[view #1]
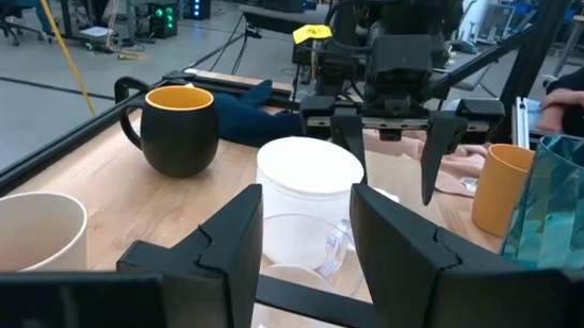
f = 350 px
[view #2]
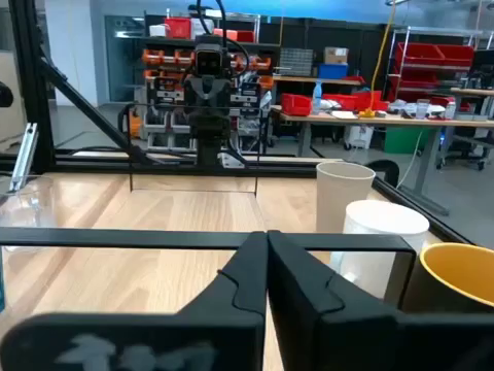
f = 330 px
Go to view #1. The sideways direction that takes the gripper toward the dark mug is left.
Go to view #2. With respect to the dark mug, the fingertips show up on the left side of the frame.
